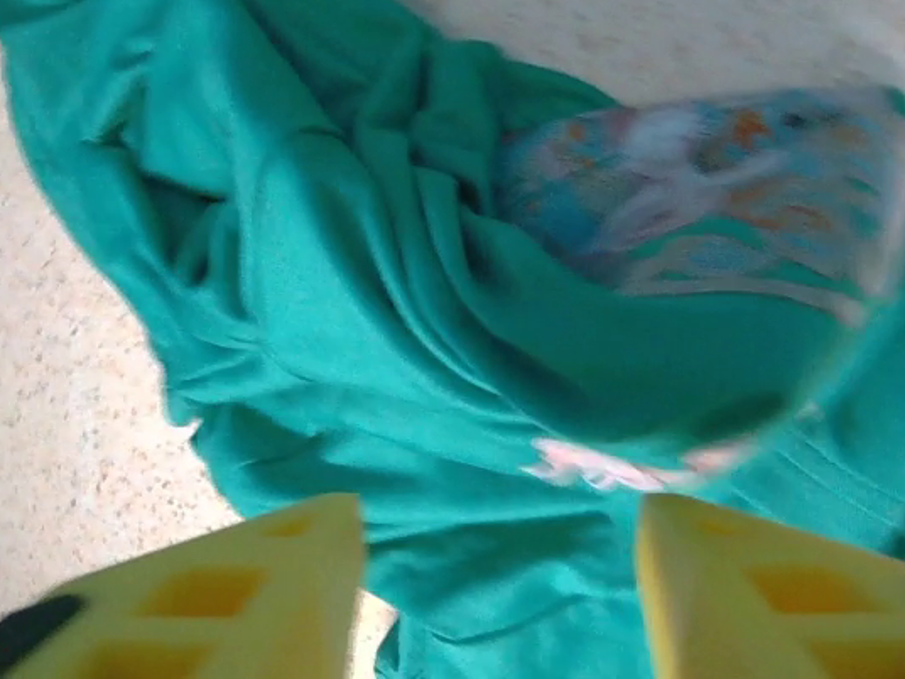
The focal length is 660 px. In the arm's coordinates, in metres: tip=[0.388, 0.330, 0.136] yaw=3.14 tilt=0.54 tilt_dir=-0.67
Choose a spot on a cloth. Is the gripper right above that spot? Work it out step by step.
Cloth: pixel (254, 137)
Where the gripper would land: (562, 458)
Gap right in the picture ≈ -0.077 m
Gap up in the picture ≈ 0.059 m
Picture right, in the arm's axes = (cos(yaw), sin(yaw)) = (cos(3.14), sin(3.14)) = (-1.000, 0.002)
Picture up, in the arm's axes = (-sin(yaw), cos(yaw)) = (-0.002, -1.000)
Move = gap right × picture right + gap up × picture up = -0.077 × (-1.000, 0.002) + 0.059 × (-0.002, -1.000) = (0.077, -0.059) m
Target = tip + move = (0.388, 0.330) + (0.077, -0.059) = (0.465, 0.271) m
Distance to move = √(0.077² + (-0.059)²) = 0.097 m
Lined up (within 0.02 m)? 0.097 ≥ 0.02, so no
